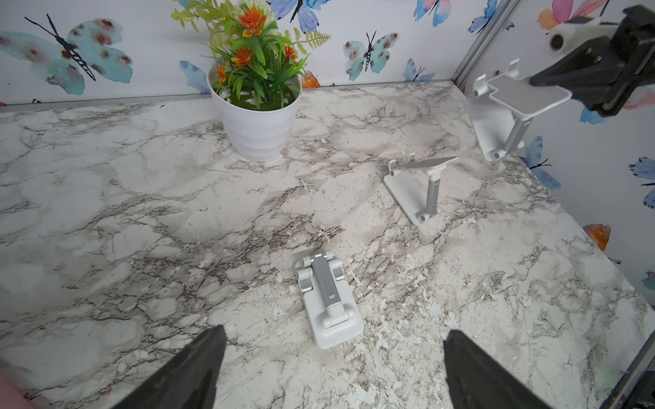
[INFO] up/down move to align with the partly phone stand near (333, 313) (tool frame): down 15 centimeters
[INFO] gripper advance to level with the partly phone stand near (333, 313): 14 centimeters
